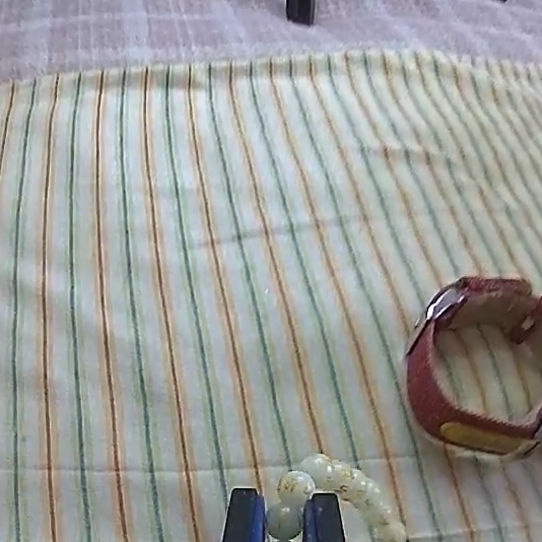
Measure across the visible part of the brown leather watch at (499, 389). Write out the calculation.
Actual span ≈ 5.4 cm
Edges: (444, 288), (532, 450)
Span in pixels = √((532 - 444)² + (450 - 288)²) = 184 px
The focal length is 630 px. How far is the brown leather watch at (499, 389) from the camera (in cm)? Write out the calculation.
Depth = focal length × actual span / span in pixels = 630 × 5.4 / 184 = 18.5 cm
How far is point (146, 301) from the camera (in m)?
0.188
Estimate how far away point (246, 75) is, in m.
0.257
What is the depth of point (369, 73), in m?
0.271
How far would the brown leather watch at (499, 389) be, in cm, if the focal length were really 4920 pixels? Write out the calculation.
Depth = focal length × actual span / span in pixels = 4920 × 5.4 / 184 = 144.4 cm
